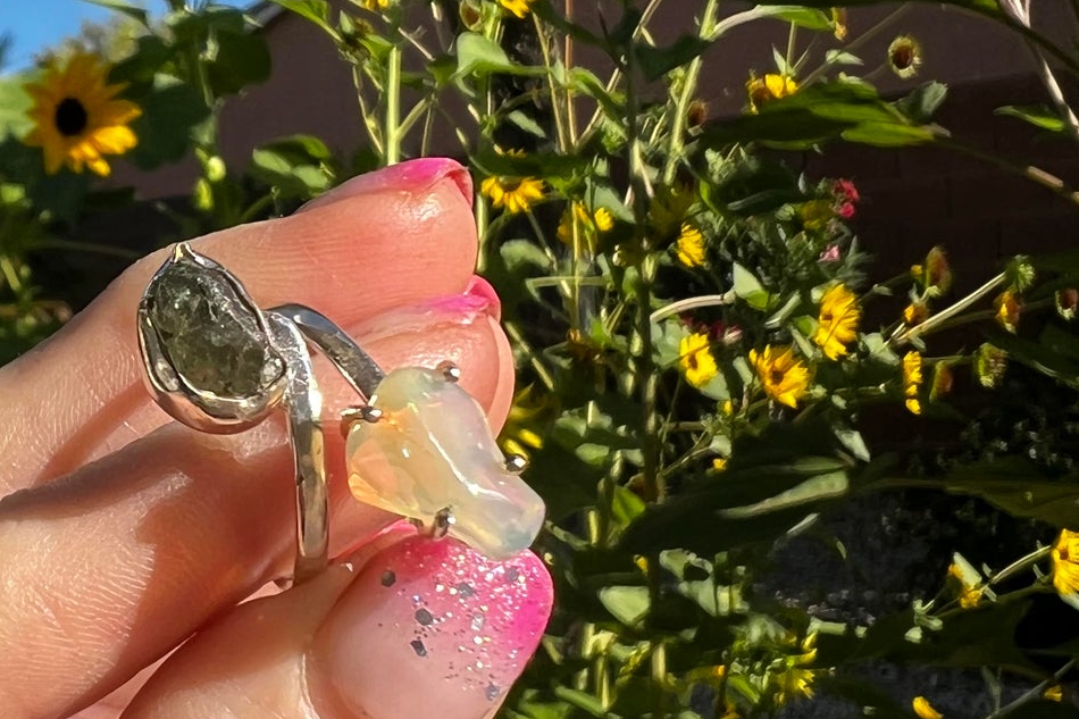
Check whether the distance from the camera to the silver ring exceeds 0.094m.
yes
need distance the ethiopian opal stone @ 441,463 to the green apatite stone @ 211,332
0.018m
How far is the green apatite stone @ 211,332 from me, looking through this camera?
0.155m
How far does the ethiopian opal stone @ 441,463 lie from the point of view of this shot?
0.154m
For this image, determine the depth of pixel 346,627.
0.161m
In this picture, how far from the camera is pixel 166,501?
0.163m
